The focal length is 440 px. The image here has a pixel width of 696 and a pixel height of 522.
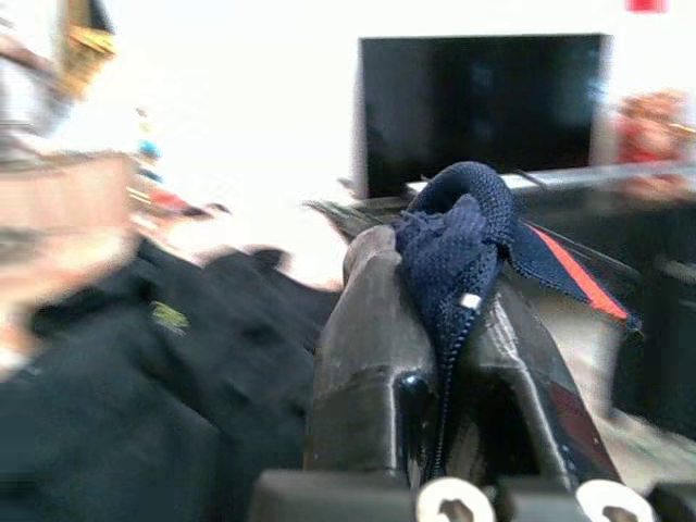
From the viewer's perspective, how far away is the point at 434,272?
0.205 ft

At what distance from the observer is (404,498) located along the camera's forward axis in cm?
5.8

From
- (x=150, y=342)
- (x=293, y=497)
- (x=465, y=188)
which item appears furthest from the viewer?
(x=150, y=342)

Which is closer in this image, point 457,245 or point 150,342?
point 457,245

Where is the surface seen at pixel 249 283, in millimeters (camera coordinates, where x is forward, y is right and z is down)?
(435, -93, 31)

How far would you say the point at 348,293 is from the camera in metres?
0.070

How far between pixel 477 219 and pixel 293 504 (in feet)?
0.156

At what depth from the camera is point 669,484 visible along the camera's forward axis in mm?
63

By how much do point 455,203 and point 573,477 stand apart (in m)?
0.046

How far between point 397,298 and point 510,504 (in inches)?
1.25

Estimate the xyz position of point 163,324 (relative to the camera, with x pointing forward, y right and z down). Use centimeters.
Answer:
(35.5, -14.5, 5.9)

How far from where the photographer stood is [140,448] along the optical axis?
264 millimetres

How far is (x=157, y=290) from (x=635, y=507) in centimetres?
41.0

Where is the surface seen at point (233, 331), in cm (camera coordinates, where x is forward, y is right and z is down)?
(35.0, -8.8, 6.3)

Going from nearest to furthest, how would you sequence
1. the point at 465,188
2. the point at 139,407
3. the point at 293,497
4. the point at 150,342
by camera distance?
the point at 293,497
the point at 465,188
the point at 139,407
the point at 150,342

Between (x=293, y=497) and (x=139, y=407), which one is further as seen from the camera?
(x=139, y=407)

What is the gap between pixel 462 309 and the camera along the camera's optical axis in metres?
0.059

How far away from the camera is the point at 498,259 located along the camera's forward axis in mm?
63

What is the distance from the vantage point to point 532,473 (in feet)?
0.221

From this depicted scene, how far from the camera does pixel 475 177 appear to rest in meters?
0.076
